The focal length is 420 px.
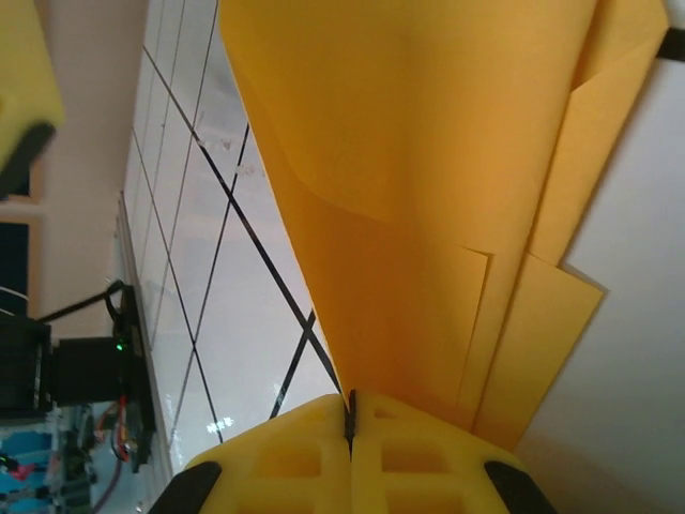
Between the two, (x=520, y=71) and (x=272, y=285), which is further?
(x=272, y=285)

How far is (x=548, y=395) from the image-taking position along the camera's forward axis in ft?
0.237

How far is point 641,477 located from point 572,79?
62 mm

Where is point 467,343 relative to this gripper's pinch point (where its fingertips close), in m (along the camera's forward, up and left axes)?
(-0.007, 0.018, -0.023)

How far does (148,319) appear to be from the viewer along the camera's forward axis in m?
0.388

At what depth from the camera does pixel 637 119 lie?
0.063 meters

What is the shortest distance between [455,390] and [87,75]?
1.979 ft

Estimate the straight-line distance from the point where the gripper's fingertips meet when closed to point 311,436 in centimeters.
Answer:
2.4

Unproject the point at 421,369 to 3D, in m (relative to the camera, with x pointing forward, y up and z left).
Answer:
(0.096, -0.025, -0.018)

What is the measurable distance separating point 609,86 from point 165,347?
12.89 inches

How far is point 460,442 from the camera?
0.222ft

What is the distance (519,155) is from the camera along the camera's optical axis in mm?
77

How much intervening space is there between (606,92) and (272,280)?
0.127 meters

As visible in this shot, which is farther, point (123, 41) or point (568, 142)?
point (123, 41)

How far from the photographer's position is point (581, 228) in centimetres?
6.9

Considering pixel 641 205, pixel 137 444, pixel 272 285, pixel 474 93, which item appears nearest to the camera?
pixel 641 205

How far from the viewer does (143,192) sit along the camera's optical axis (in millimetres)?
446

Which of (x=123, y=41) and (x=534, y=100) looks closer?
(x=534, y=100)

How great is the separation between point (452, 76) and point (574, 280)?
0.048m

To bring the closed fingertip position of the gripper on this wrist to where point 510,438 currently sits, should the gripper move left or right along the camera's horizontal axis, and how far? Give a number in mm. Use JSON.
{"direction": "right", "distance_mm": 29}

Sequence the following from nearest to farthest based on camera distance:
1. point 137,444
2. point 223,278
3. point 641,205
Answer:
point 641,205 → point 223,278 → point 137,444

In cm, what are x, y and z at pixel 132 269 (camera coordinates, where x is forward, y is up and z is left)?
(48.7, -0.9, 24.3)

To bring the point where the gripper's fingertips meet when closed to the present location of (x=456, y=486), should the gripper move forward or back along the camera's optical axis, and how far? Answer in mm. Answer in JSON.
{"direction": "back", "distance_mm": 36}

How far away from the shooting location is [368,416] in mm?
78

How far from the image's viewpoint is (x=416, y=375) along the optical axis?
0.097m

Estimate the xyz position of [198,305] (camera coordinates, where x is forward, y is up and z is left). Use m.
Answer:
(0.253, -0.026, 0.086)

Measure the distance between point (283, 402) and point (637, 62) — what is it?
0.139 meters
